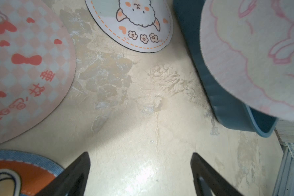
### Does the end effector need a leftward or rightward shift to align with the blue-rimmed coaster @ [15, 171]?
Left.

